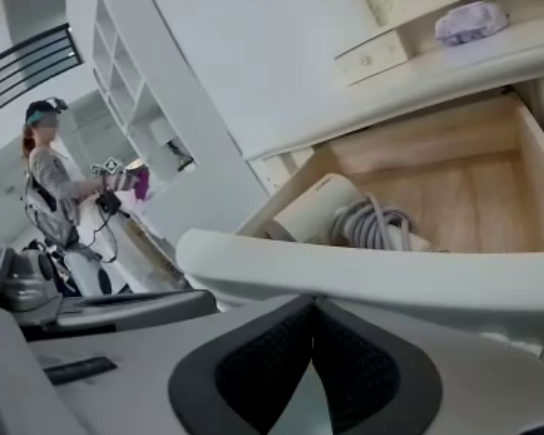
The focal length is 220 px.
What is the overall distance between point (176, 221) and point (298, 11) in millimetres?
966

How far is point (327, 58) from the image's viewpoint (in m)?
0.56

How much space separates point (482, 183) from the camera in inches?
7.37

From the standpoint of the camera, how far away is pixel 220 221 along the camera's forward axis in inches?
45.55

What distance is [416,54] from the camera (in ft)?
1.14

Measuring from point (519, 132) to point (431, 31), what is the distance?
34.0 cm

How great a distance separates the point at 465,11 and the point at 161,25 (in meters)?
1.32

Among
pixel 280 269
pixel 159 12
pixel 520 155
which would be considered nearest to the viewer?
pixel 280 269

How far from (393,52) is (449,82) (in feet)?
1.02

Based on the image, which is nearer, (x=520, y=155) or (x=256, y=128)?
(x=520, y=155)

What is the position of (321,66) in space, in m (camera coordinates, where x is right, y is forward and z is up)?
(0.142, 0.587, 0.472)

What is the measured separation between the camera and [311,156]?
1.177ft

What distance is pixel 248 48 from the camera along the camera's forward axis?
0.71 metres

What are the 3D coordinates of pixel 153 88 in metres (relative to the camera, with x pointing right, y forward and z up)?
(-0.585, 0.924, 0.583)

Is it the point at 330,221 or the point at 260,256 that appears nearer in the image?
the point at 260,256

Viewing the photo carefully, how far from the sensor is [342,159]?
377 mm

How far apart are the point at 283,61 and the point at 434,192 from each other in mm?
694

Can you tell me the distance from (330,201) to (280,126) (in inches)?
29.52

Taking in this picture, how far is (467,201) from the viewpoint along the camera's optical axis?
18.9 cm

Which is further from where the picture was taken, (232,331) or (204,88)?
(204,88)

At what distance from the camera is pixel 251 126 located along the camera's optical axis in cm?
102.3

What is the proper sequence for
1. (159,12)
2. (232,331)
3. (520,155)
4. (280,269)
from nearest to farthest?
(232,331) → (280,269) → (520,155) → (159,12)

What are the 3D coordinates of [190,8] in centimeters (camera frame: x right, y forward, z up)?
(-41.1, 73.6, 89.8)
